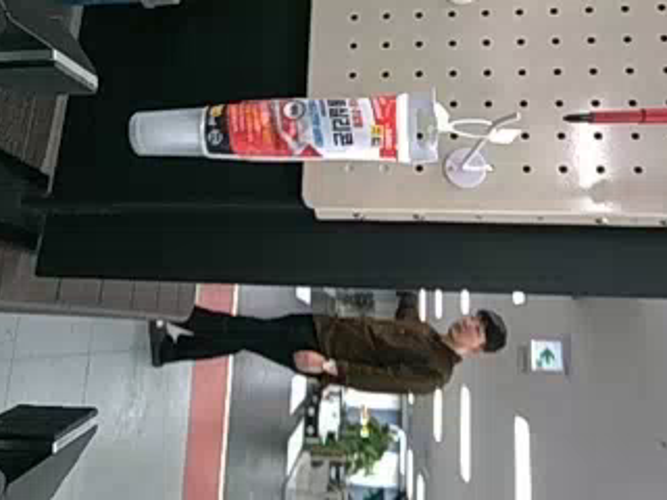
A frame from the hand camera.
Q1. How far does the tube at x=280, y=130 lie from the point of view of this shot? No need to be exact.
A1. The estimated depth of the tube at x=280, y=130 from the camera is 12 inches.

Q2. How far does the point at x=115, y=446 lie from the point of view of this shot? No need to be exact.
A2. The estimated depth of the point at x=115, y=446 from the camera is 77 inches.

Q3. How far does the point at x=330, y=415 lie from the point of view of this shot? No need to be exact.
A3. The estimated depth of the point at x=330, y=415 from the camera is 224 inches.

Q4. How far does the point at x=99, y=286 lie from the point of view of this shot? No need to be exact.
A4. The estimated depth of the point at x=99, y=286 from the camera is 22 inches.

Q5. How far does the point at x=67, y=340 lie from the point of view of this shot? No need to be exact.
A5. The estimated depth of the point at x=67, y=340 from the camera is 63 inches.

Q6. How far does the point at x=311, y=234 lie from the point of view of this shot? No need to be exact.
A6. The estimated depth of the point at x=311, y=234 from the camera is 16 inches.

